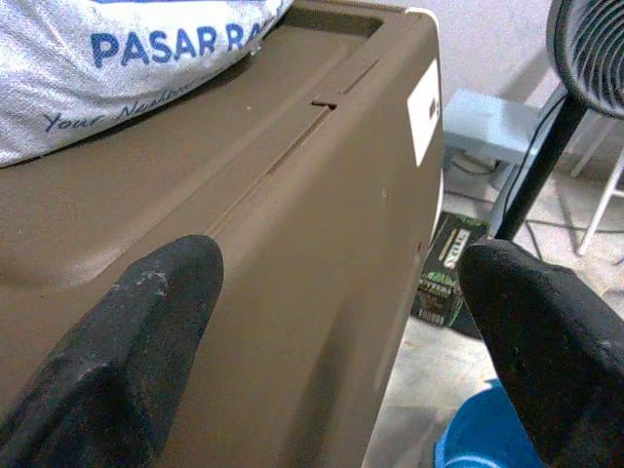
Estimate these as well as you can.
Query: Give me the range from the camera to the surface at (x=429, y=148).
Result: Depth: 32.1 cm.
Query: Give me the range from the camera to the surface at (x=545, y=412).
Result: Depth: 6.8 cm.
Query: Give me the range from the camera to the surface at (x=449, y=229).
Result: Depth: 92.8 cm.
Query: Give me the range from the camera to the surface at (x=178, y=177).
Result: Depth: 17.6 cm.
Query: Give me the range from the camera to the surface at (x=413, y=223).
Result: Depth: 30.3 cm.
Query: Give me the range from the camera to the surface at (x=142, y=314).
Result: Depth: 6.3 cm.
